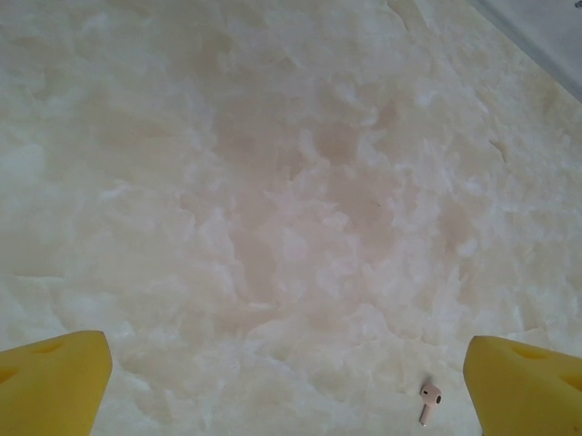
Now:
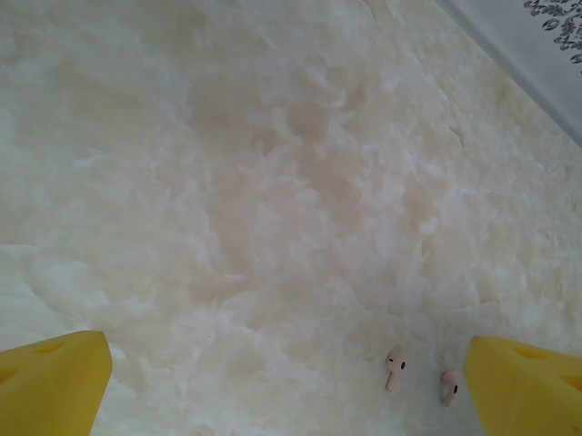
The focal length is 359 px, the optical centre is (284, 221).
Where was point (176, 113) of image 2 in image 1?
[201, 139]
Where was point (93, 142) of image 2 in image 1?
[119, 172]
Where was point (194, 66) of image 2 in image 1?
[219, 91]
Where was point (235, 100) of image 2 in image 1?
[260, 123]
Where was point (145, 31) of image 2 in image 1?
[171, 58]
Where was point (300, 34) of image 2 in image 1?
[328, 52]
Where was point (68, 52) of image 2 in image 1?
[96, 84]
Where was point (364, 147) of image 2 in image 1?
[396, 166]
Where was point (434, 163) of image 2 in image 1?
[472, 180]
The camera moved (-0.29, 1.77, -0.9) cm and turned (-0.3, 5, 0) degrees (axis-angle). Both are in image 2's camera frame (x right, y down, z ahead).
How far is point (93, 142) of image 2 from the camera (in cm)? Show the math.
Match in image 1: (119, 172)
Lens distortion: small
Corrected for the turn = (119, 172) rotated by (0.3, -5, 0) degrees = (79, 168)
Shift in y = 168 - 142 = 26 px
Pixels from centre = 168 - 221 = -53 px
Depth = (focal length × move down - pixels from centre × move ahead) / shift = (359 × 1.77 - (-53) × (-0.9)) / 26 = (635.43 - 47.7) / 26 = 587.73 / 26 = 22.6 cm
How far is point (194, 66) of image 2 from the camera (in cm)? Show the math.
Match in image 1: (219, 91)
Lens distortion: small
Corrected for the turn = (219, 91) rotated by (0.3, -5, 0) degrees = (186, 86)
Shift in y = 86 - 66 = 20 px
Pixels from centre = 86 - 221 = -135 px
Depth = (focal length × move down - pixels from centre × move ahead) / shift = (359 × 1.77 - (-135) × (-0.9)) / 20 = (635.43 - 121.5) / 20 = 513.93 / 20 = 25.7 cm
